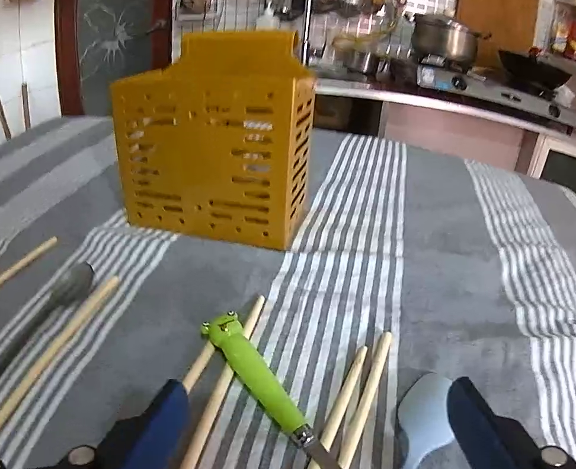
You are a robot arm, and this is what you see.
* **estimated depth of the green frog-handled fork at (268, 386):** 167 mm
* **the light blue spoon at (419, 424) observed depth:** 156 mm
* **the grey spoon at (72, 285) distance from viewpoint:** 228 mm
* **distance from the green frog-handled fork at (268, 386) to the surface at (354, 412):** 46 mm
* **estimated 3D distance, the grey spoon at (72, 285) to the surface at (417, 395):** 237 mm
* **camera-to-surface at (158, 439) distance:** 85 mm
